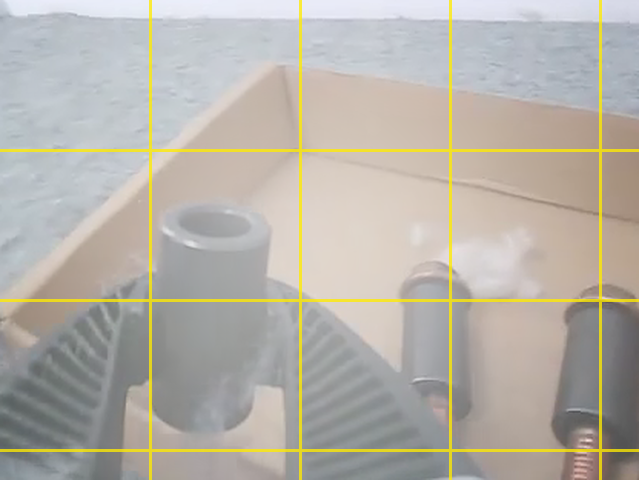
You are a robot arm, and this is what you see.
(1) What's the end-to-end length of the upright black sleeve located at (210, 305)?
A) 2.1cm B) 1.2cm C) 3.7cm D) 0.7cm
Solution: C)
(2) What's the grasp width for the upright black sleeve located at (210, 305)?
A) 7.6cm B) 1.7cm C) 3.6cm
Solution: B)
